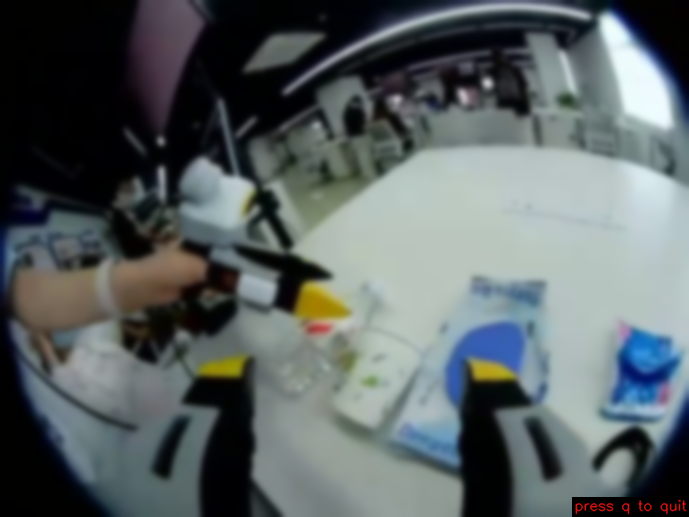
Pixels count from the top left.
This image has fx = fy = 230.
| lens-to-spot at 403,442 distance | 5.2 inches |
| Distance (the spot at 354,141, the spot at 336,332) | 138.1 inches |
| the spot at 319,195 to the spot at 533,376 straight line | 159.1 inches |
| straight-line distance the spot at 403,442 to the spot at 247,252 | 9.4 inches |
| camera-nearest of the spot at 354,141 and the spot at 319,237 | The spot at 319,237 |
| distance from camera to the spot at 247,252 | 9.1 inches |
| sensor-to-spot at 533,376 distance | 5.6 inches |
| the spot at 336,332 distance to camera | 9.1 inches |
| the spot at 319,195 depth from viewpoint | 153.0 inches |
